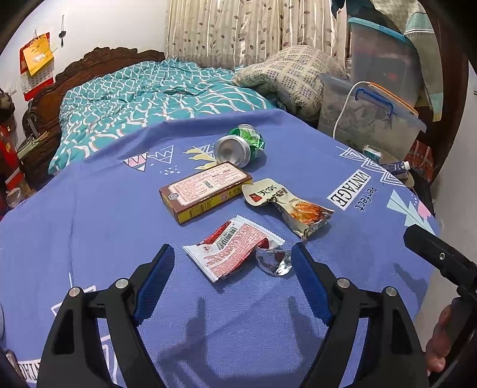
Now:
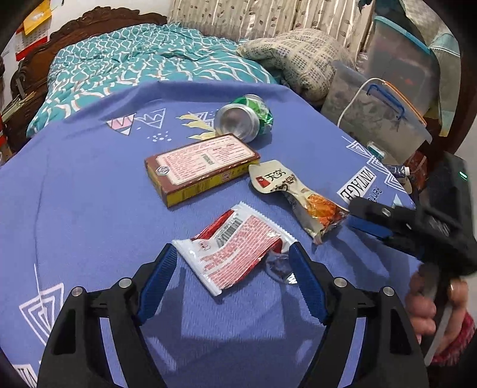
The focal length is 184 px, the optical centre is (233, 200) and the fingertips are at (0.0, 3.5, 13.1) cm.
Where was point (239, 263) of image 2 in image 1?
[234, 259]
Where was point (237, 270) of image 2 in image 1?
[232, 264]
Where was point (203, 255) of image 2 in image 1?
[206, 255]
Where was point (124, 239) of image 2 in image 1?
[145, 249]
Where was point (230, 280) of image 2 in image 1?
[226, 271]
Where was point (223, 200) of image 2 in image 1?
[223, 215]
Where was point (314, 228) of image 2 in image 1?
[301, 229]
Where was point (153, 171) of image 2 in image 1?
[166, 197]
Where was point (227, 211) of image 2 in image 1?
[225, 222]
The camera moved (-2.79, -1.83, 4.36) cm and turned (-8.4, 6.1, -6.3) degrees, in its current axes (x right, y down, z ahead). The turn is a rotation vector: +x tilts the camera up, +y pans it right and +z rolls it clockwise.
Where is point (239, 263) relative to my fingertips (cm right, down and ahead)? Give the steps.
Same point in image 1: (234, 259)
Lens distortion: small
Without the rotation = (234, 259) rotated by (8.4, -6.1, 6.3) degrees = (210, 229)
Parallax in y = 229 − 263 = -34 px
Pixels from centre = 229 − 200 = 29 px
Depth = (focal length × move down − pixels from centre × move ahead) ÷ parallax = (184 × (-1.83) − 29 × 4.36) ÷ (-34) = (-336.72 − 126.44) ÷ (-34) = -463.16 ÷ (-34) = 13.6 cm
Right of the camera = (x − centre x) × depth ÷ focal length = (239 − 233) × 13.6 ÷ 184 = 0.4 cm
Down from the camera = (y − centre y) × depth ÷ focal length = (263 − 200) × 13.6 ÷ 184 = 4.7 cm
From the fingertips = (right, down, depth) − fingertips = (0.4, 4.7, 13.6) − (0.0, 3.5, 13.1) = (0.4, 1.2, 0.5) cm
Between the fingers? maybe
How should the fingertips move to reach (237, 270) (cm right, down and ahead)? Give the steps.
Same point in image 1: (232, 264)
Lens distortion: small
Without the rotation = (232, 264) rotated by (8.4, -6.1, 6.3) degrees = (207, 234)
Parallax in y = 234 − 270 = -36 px
Pixels from centre = 234 − 200 = 34 px
Depth = (focal length × move down − pixels from centre × move ahead) ÷ parallax = (184 × (-1.83) − 34 × 4.36) ÷ (-36) = (-336.72 − 148.24) ÷ (-36) = -484.96 ÷ (-36) = 13.5 cm
Right of the camera ≈ 0.3 cm
Down from the camera ≈ 5.4 cm
From the fingertips = (right, down, depth) − fingertips = (0.3, 5.4, 13.5) − (0.0, 3.5, 13.1) = (0.3, 1.9, 0.4) cm
Between the fingers? no
